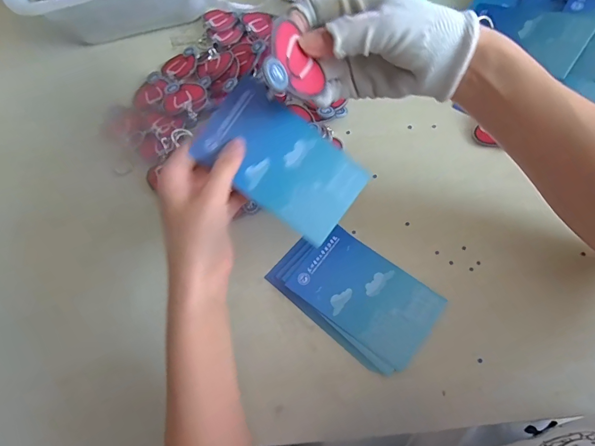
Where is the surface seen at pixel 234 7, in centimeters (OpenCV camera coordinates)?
(-7.6, -26.6, 49.3)

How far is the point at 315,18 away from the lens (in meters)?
0.279

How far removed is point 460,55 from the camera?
25.9cm

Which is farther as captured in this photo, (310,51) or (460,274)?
(460,274)

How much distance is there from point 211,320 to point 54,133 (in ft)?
1.270

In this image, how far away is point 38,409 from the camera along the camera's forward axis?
13.50 inches

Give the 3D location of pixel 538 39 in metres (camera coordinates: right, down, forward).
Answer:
(0.261, -0.197, 0.397)

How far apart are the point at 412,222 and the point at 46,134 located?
47.5 cm

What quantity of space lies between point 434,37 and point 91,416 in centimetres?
43.2

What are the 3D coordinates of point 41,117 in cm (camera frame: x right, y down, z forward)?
(-33.1, -13.4, 52.1)

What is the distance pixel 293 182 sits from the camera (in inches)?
12.55

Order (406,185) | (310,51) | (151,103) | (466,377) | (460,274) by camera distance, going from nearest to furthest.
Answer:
1. (310,51)
2. (466,377)
3. (460,274)
4. (406,185)
5. (151,103)

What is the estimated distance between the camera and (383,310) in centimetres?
32.9

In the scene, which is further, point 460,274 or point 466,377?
point 460,274

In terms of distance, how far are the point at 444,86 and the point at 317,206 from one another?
0.136m

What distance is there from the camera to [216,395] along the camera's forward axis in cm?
26.0

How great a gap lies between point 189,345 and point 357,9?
0.265m

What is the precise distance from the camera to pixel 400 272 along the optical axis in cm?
34.1

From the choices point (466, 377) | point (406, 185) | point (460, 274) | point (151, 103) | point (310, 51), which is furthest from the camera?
point (151, 103)

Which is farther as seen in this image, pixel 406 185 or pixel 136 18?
pixel 136 18

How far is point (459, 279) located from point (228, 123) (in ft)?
0.823

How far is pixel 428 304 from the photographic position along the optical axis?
324 mm

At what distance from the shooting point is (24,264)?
423mm
